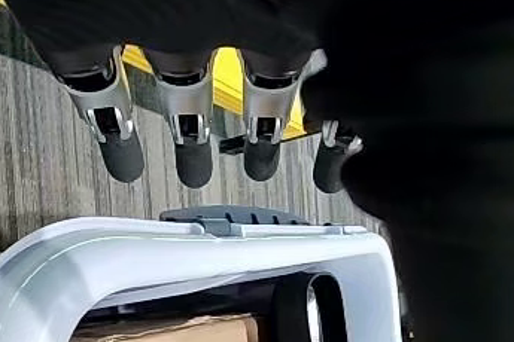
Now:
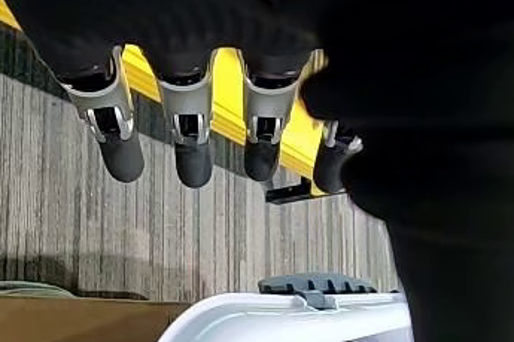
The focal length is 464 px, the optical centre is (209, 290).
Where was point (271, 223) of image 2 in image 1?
[225, 176]
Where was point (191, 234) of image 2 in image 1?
[139, 189]
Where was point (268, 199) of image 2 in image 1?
[221, 151]
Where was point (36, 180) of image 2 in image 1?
out of view
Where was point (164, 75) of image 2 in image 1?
on the gripper
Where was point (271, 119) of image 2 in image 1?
on the gripper
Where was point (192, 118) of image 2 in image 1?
on the gripper
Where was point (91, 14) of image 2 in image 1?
on the gripper
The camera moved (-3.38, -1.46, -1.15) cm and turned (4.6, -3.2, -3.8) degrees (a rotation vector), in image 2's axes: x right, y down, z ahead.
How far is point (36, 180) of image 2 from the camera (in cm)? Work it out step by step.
Same point in image 1: out of view, so can't triangulate
Estimated depth: about 58.4 cm
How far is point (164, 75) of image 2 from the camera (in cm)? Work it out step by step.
Same point in image 1: it moves with the camera, so can't triangulate
Estimated depth: about 14.0 cm
